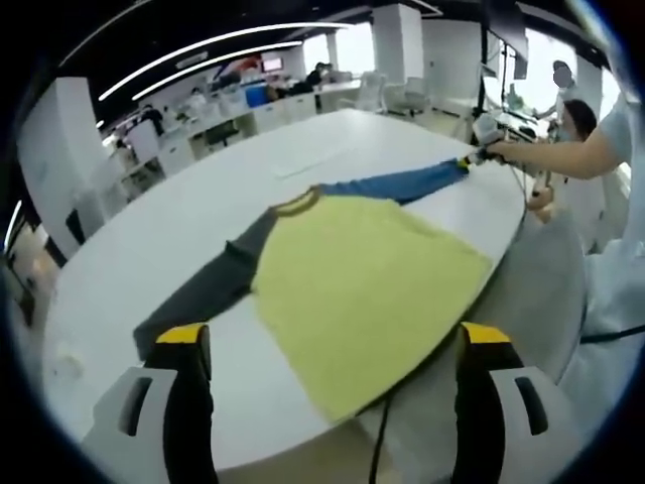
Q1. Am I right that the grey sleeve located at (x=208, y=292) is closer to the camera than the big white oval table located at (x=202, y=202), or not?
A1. yes

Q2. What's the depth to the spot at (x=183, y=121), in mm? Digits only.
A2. 3487

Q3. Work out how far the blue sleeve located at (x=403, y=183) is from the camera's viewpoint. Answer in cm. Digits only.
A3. 52.4

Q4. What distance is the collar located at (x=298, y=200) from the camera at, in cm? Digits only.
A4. 51.4

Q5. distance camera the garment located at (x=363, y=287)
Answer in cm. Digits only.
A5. 32.6

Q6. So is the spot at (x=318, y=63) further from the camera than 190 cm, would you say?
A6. yes

